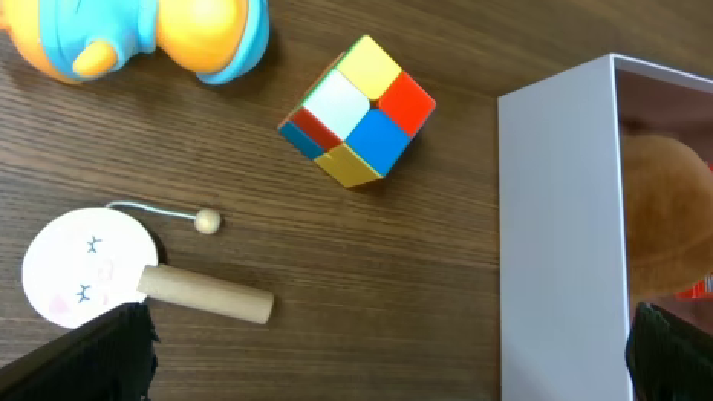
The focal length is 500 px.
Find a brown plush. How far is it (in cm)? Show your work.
Position in the image: (675, 196)
Edge pixels: (675, 140), (683, 289)
Span in the image = sqrt((683 - 675)^2 + (289 - 140)^2) = 149 px
True span ≈ 8.6 cm
Distance = focal length * true span / span in the image = 500 * 8.6 / 149 = 28.9 cm
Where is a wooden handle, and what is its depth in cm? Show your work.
Position in the image: (175, 286)
Edge pixels: (141, 277), (270, 309)
Span in the image = sqrt((270 - 141)^2 + (309 - 277)^2) = 133 px
True span ≈ 5.8 cm
Distance = focal length * true span / span in the image = 500 * 5.8 / 133 = 21.8 cm
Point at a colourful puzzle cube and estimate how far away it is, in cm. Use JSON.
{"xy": [352, 126], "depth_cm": 22.7}
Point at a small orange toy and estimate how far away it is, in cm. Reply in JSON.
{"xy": [87, 13], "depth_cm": 18.6}
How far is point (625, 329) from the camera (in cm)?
22.9
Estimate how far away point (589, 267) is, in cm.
25.4
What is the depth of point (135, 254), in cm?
21.6
